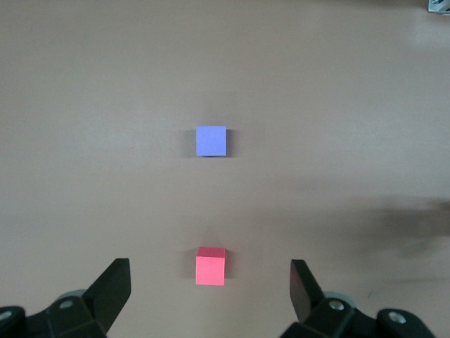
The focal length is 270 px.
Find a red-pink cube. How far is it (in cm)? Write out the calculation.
Location: (209, 264)
Edge pixels: (196, 265), (224, 266)
Size in the image = sqrt((224 - 196)^2 + (266 - 265)^2) = 28 px
Real size: about 6.0 cm
Distance = focal length * real size / size in the image = 270 * 6.0 / 28 = 57.9 cm
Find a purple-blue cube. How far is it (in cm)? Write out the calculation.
Location: (211, 136)
Edge pixels: (196, 141), (226, 141)
Size in the image = 226 - 196 = 30 px
Real size: about 6.1 cm
Distance = focal length * real size / size in the image = 270 * 6.1 / 30 = 54.9 cm
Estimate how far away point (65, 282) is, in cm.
63.9
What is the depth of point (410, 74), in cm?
61.1
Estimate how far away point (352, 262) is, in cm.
63.6
